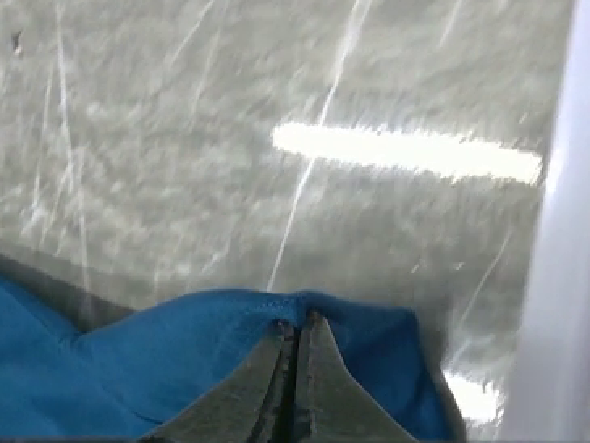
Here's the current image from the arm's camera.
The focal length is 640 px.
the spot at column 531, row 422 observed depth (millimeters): 132
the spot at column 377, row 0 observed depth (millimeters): 264
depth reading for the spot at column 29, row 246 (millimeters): 431
